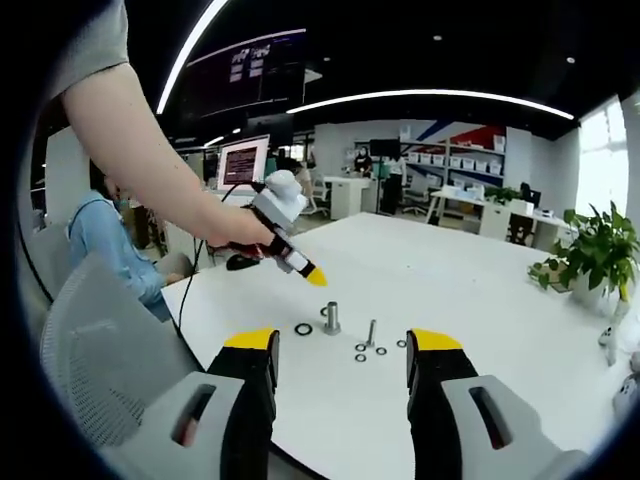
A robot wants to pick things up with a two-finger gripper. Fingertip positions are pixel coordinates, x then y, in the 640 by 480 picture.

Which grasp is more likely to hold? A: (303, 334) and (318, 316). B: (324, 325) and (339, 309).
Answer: B

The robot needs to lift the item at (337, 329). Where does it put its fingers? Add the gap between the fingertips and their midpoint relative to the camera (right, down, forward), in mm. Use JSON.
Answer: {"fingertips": [[316, 321], [348, 313]], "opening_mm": 63, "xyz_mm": [-9, 146, 367]}

